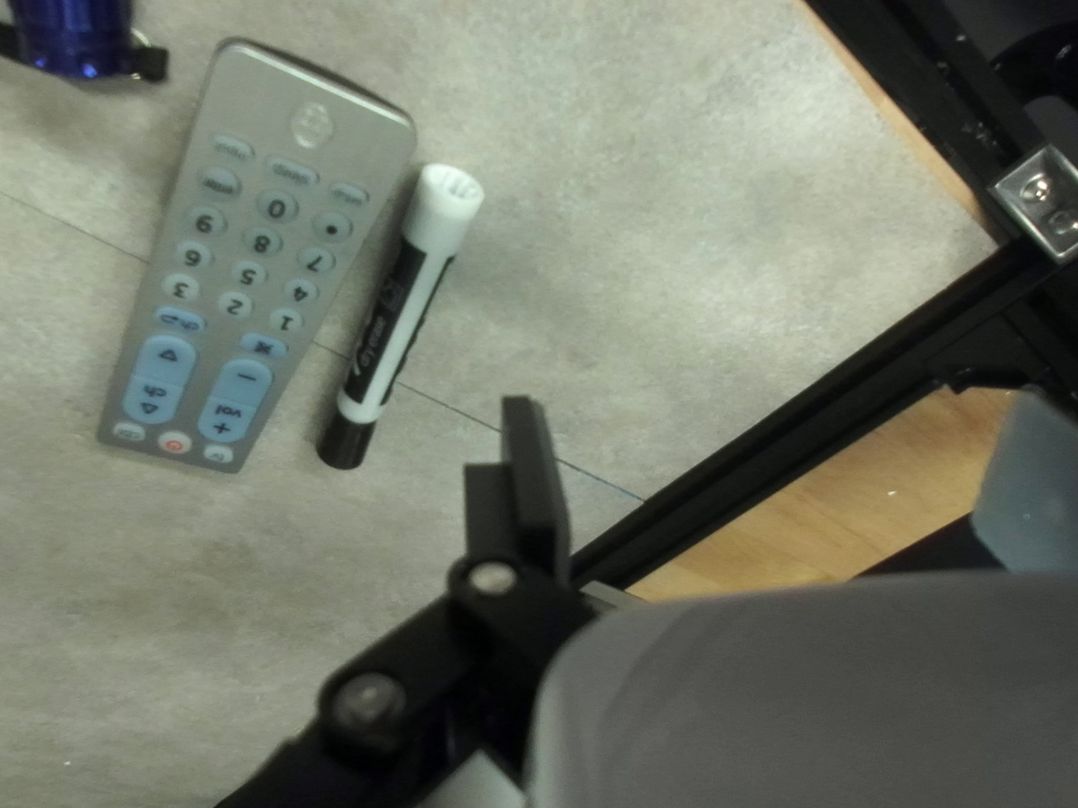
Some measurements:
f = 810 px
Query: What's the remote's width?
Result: 47 millimeters
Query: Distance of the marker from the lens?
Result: 216 millimeters
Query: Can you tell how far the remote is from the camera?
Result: 189 millimeters
